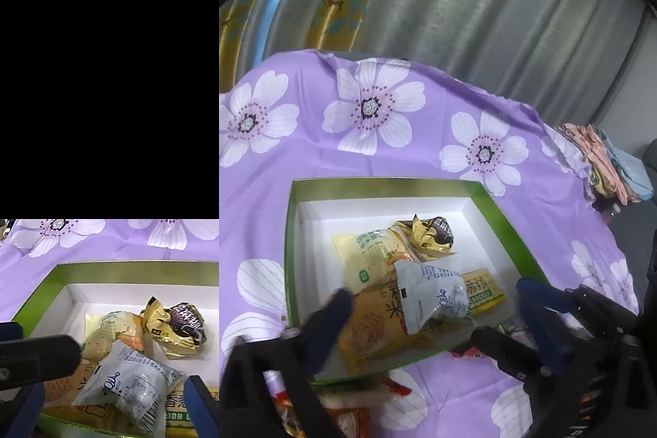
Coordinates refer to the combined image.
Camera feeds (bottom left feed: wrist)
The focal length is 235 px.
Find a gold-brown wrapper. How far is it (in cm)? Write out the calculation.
Position in the image: (177, 325)
Edge pixels: (154, 297), (198, 353)
Size in pixels = sqrt((198 - 154)^2 + (353 - 297)^2) = 71 px
Physical size: about 7.0 cm
Depth = focal length * physical size / size in pixels = 235 * 7.0 / 71 = 23.2 cm
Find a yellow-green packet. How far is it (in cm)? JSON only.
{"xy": [112, 332], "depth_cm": 24.0}
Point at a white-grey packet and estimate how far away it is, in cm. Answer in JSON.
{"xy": [135, 390], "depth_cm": 16.2}
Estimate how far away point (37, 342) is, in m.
0.085
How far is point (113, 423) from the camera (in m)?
0.184
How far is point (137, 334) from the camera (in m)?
0.234
